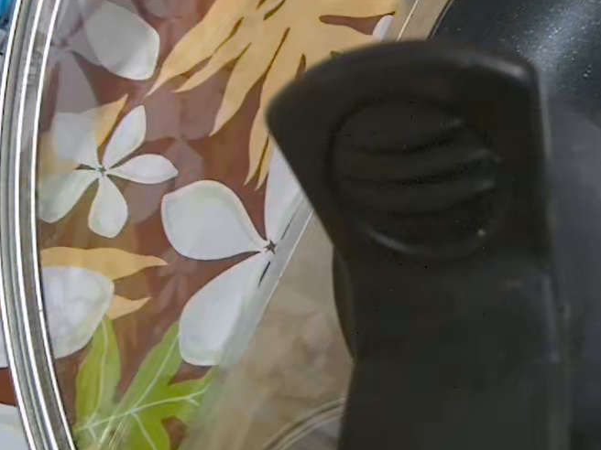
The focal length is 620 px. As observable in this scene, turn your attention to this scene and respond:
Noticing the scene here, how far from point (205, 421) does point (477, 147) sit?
57.4 cm

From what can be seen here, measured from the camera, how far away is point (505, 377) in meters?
0.075

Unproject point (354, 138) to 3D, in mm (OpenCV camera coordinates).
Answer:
(7, -10, 76)

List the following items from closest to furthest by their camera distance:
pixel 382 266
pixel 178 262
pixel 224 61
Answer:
pixel 382 266 → pixel 224 61 → pixel 178 262

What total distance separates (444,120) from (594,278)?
0.038 m

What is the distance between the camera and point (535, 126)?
66 millimetres

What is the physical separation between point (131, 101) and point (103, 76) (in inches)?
1.00

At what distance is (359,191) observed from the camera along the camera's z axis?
0.079 m

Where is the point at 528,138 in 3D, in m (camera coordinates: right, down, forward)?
(0.026, -0.009, 0.067)

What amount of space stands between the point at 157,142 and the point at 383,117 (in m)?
0.449

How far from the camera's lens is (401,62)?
68mm

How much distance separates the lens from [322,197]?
0.082 meters

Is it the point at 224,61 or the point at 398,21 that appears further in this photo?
the point at 398,21

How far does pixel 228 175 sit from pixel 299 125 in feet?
1.558

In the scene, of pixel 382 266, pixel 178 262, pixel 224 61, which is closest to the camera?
pixel 382 266

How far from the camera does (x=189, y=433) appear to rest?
622mm

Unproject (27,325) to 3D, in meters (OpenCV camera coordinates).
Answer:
(-0.070, 0.024, 0.189)

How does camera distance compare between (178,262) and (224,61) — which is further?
(178,262)

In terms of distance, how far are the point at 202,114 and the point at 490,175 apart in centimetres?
46.1

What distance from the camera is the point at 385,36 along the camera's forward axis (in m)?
0.576

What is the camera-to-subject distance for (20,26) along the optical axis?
18.1 centimetres

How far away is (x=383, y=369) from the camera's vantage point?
0.083 metres

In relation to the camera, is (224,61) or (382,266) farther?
(224,61)
